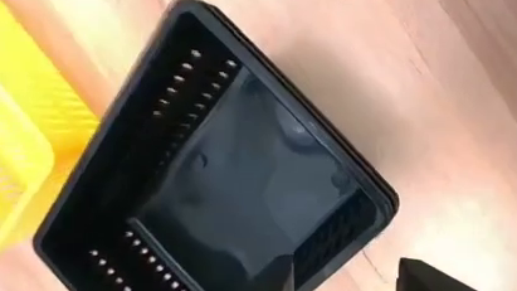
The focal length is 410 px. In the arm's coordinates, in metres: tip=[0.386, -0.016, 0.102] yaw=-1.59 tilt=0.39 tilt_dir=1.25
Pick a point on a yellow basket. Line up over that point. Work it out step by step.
Yellow basket: at (5, 124)
Going straight down, the gripper lands at: (389, 218)
Error right in the image ≈ -0.283 m
Error up in the image ≈ 0.026 m
Image right, in the arm's axes = (cos(yaw), sin(yaw)) = (cos(-1.59), sin(-1.59)) = (-0.019, -1.000)
Image up, in the arm's axes = (-sin(yaw), cos(yaw)) = (1.000, -0.019)
Move = error right * image right + error up * image up = -0.283 * (-0.019, -1.000) + 0.026 * (1.000, -0.019) = (0.031, 0.283) m
Target = tip + move = (0.386, -0.016) + (0.031, 0.283) = (0.417, 0.267) m
Length of the move = sqrt(0.031^2 + 0.283^2) = 0.285 m
Lined up to begin with (within 0.02 m)? 0.285 >= 0.02, so no
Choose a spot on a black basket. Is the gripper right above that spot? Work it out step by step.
Black basket: at (220, 180)
Going straight down, the gripper lands at: (389, 218)
Error right in the image ≈ -0.110 m
Error up in the image ≈ -0.003 m
Image right, in the arm's axes = (cos(yaw), sin(yaw)) = (cos(-1.59), sin(-1.59)) = (-0.019, -1.000)
Image up, in the arm's axes = (-sin(yaw), cos(yaw)) = (1.000, -0.019)
Move = error right * image right + error up * image up = -0.110 * (-0.019, -1.000) + (-0.003) * (1.000, -0.019) = (-0.001, 0.110) m
Target = tip + move = (0.386, -0.016) + (-0.001, 0.110) = (0.385, 0.094) m
Length of the move = sqrt((-0.001)^2 + 0.110^2) = 0.110 m
Lined up (within 0.02 m)? 0.110 >= 0.02, so no
